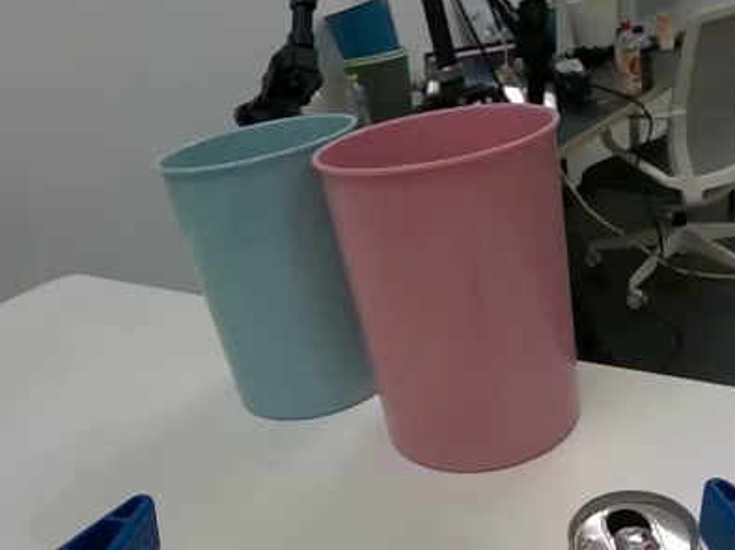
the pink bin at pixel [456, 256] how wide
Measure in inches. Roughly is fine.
Approximately 6 in.
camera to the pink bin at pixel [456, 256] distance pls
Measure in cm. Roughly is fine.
I'd say 44 cm.
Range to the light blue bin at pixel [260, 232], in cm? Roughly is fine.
The camera is 54 cm from the light blue bin at pixel [260, 232].
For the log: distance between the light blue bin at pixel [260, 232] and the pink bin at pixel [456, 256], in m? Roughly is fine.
Straight line: 0.17 m.
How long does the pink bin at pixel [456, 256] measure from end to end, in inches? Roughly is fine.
Best guess, 11 in.
